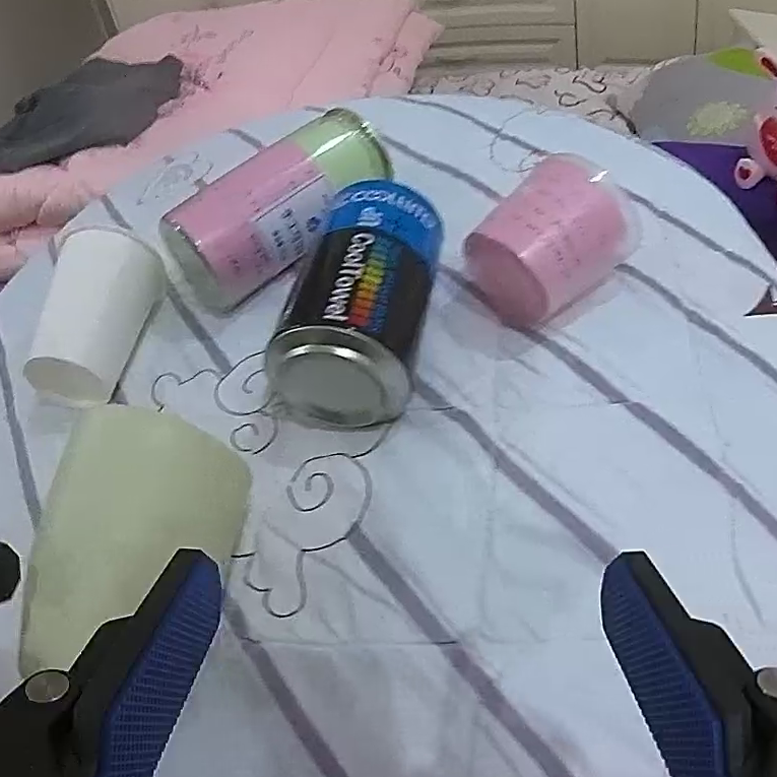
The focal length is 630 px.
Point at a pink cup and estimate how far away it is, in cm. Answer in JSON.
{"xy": [563, 233], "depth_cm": 27.3}
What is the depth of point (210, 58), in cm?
111.9
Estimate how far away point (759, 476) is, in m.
0.230
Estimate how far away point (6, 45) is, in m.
2.307
